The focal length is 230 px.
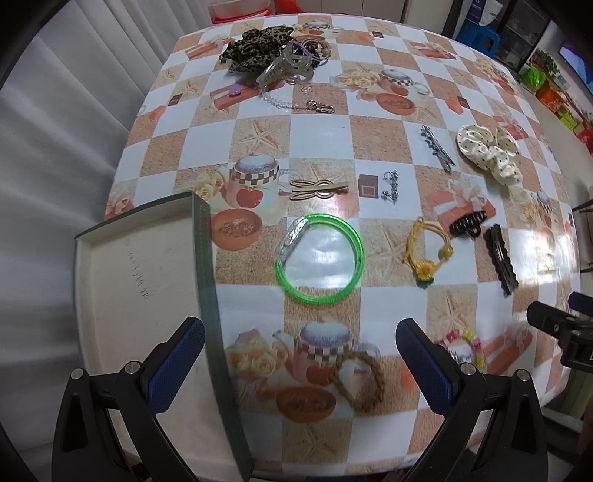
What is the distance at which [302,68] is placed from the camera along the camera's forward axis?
221mm

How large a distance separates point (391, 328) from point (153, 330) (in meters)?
0.236

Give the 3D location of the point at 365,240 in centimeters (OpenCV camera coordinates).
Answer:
(6.1, -1.1, 20.1)

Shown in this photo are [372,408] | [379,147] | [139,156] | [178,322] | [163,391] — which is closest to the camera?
[163,391]

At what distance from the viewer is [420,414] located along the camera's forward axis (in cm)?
16.3

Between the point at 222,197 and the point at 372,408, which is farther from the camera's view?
the point at 222,197

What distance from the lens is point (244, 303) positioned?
7.86 inches

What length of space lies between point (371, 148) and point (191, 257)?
0.215 metres

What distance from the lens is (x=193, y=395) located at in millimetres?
181

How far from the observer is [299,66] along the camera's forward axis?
21.9 cm

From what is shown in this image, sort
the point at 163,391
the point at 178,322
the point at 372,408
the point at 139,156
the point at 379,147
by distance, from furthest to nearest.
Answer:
the point at 139,156 → the point at 379,147 → the point at 178,322 → the point at 372,408 → the point at 163,391

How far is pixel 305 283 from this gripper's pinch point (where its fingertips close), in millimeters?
69

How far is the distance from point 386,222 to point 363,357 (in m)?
0.125

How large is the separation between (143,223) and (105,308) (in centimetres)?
12.4

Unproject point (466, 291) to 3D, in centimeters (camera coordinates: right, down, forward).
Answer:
(17.0, 3.8, 18.5)

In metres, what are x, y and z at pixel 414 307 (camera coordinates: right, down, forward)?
(0.106, 0.049, 0.187)

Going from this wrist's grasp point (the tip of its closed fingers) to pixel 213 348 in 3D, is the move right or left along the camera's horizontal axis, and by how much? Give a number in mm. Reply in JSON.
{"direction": "left", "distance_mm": 71}

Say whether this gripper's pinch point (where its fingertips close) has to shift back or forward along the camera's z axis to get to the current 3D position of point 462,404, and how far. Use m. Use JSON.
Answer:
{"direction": "back", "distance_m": 0.085}

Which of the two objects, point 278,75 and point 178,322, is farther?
point 278,75

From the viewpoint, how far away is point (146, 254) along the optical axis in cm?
21.1

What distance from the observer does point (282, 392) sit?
18.1 centimetres

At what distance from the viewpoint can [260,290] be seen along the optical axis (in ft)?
0.659

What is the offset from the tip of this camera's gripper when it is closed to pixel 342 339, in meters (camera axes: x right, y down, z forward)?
(0.039, 0.040, 0.057)

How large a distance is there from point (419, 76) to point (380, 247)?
29.0 cm

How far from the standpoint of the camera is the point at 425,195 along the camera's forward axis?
20.5 centimetres

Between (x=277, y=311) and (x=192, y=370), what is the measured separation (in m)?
0.106
